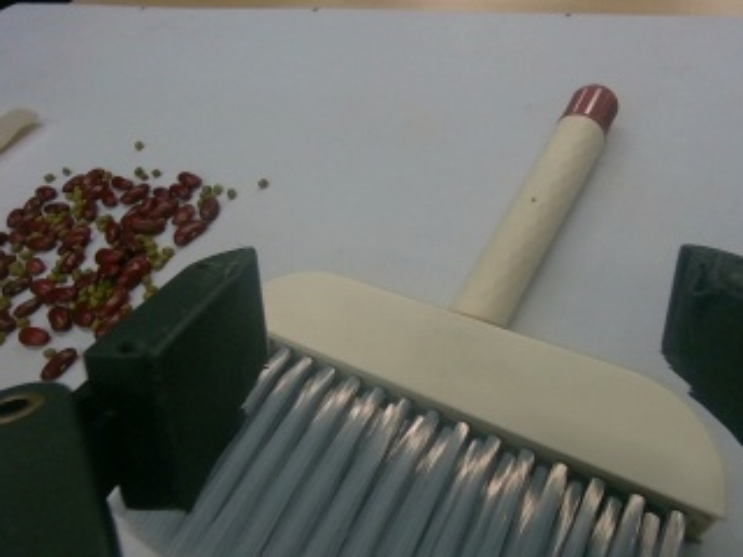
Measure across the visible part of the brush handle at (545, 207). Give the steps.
Real size: about 2.0 cm
Edges: (518, 192), (563, 217)
Size in the image = sqrt((563 - 518)^2 + (217 - 192)^2) = 51 px
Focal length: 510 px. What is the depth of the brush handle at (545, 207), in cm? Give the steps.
Distance from the camera = focal length * real size / size in the image = 510 * 2.0 / 51 = 20.0 cm
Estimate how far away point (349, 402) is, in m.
0.161
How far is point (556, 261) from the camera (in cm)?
19.8
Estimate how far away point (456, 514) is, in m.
0.134
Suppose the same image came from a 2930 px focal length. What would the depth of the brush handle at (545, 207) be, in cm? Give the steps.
Distance from the camera = focal length * real size / size in the image = 2930 * 2.0 / 51 = 114.9 cm
